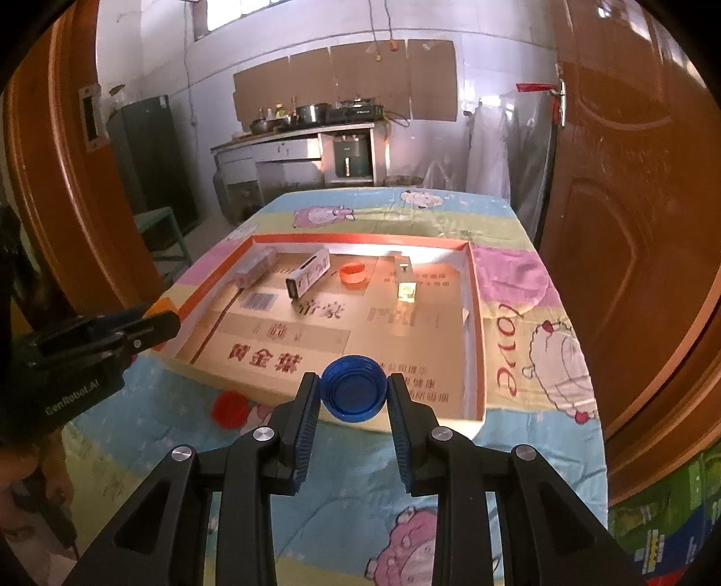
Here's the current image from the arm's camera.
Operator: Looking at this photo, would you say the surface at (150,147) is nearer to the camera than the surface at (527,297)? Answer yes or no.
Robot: No
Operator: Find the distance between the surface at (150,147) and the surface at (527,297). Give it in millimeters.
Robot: About 2893 mm, straight-line.
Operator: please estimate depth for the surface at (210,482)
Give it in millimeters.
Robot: Looks like 62 mm.
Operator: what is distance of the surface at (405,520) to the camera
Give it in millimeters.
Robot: About 131 mm.
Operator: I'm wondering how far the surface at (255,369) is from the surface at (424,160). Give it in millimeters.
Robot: It's about 2028 mm.
